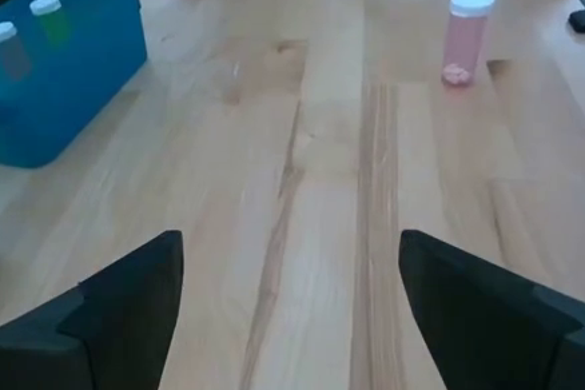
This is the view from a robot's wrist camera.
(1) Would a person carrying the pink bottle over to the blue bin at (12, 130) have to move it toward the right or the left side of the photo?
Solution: Left
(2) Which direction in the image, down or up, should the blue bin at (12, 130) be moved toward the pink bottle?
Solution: Up
